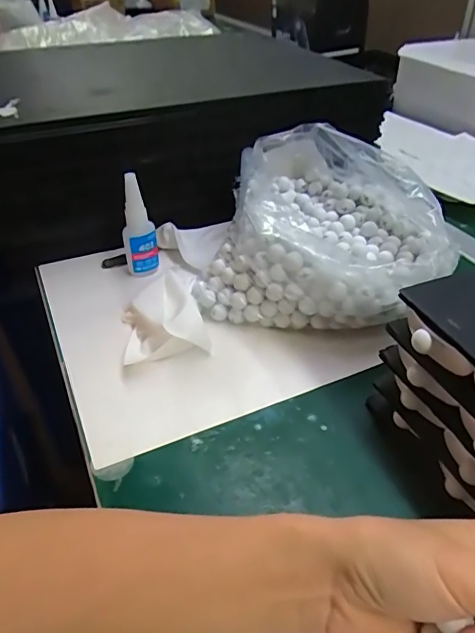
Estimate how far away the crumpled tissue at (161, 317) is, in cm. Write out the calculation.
Endpoints: (167, 270), (167, 357)
Real size: about 8.0 cm
Size in the image = 357 - 270 = 87 px
Focal length: about 490 px
Depth = focal length * real size / size in the image = 490 * 8.0 / 87 = 45.1 cm
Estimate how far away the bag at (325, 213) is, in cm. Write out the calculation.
Endpoints: (207, 268), (456, 267)
Real size: about 24.9 cm
Size in the image = sqrt((456 - 207)^2 + (268 - 267)^2) = 249 px
Depth = focal length * real size / size in the image = 490 * 24.9 / 249 = 49.0 cm
